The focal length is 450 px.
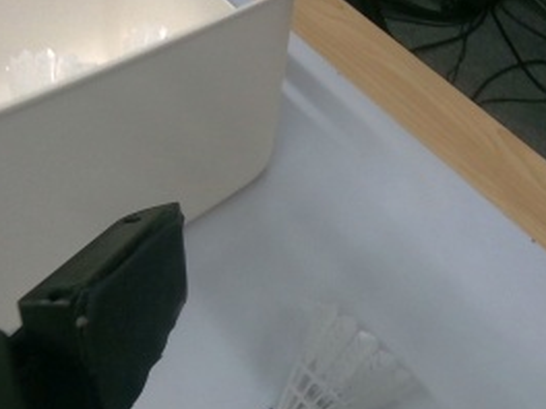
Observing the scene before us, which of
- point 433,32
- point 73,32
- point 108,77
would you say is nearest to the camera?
point 108,77

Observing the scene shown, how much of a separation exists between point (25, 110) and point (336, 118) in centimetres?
23.8

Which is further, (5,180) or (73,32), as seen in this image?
(73,32)

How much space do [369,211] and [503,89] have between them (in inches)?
49.05

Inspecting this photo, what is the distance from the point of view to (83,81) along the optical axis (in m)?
0.149

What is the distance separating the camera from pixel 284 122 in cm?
33.9

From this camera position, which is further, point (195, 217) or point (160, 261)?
point (195, 217)

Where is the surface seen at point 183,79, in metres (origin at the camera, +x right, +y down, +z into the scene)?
(-0.034, -0.048, 0.179)

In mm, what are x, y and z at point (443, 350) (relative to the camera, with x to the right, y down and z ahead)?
(100, 86, 253)

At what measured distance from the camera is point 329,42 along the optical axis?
42.3 centimetres

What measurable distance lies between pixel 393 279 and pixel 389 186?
0.071m

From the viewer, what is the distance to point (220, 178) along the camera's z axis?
26.4 centimetres

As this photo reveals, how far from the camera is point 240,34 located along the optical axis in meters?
0.181

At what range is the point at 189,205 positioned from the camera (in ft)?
0.859

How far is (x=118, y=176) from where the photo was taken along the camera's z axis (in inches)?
7.83

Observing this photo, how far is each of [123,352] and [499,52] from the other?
5.313ft

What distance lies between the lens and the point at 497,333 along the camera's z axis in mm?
259

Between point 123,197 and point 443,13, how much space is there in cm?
153.7

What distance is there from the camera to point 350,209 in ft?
0.990

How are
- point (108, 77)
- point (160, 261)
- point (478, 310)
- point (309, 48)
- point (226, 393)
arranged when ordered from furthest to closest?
point (309, 48) → point (478, 310) → point (226, 393) → point (108, 77) → point (160, 261)

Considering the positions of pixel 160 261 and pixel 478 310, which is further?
pixel 478 310

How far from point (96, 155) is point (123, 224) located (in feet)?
0.342

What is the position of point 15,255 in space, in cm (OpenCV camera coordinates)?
(-10.3, 2.1, 19.6)
